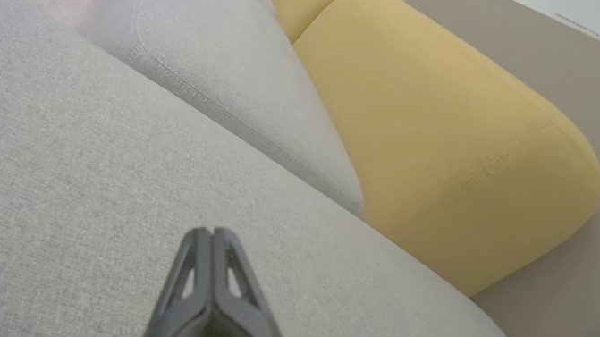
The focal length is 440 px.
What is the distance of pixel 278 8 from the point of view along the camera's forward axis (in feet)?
7.03

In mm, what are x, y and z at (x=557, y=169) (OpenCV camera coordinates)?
(437, 4, 849)

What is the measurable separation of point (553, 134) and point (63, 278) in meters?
0.84

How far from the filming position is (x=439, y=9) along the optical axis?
1.83 meters

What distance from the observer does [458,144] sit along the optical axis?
880 mm

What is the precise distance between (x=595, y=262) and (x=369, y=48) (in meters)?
0.75

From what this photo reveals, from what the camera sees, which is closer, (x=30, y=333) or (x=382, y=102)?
(x=30, y=333)

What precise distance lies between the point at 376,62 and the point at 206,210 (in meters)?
1.02

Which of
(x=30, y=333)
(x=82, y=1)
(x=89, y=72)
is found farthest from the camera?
(x=82, y=1)

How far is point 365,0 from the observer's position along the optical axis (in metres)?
1.58

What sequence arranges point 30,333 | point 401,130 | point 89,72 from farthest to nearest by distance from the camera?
point 401,130 → point 89,72 → point 30,333

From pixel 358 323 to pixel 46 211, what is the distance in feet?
0.89

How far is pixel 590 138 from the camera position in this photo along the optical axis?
1085 mm

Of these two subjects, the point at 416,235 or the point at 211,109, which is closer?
the point at 211,109

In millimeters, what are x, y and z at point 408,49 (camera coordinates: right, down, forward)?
(262, -295, 1190)

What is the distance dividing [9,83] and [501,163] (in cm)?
78.1

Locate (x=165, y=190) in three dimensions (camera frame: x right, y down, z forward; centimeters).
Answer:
(-9.6, 1.6, 30.5)

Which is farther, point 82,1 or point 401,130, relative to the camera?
point 82,1

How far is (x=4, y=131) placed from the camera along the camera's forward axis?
0.750 ft

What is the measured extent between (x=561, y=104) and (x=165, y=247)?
117.7 centimetres

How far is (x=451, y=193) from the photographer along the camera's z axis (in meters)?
0.86

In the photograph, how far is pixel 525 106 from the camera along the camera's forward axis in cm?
86.8

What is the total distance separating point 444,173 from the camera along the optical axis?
868mm
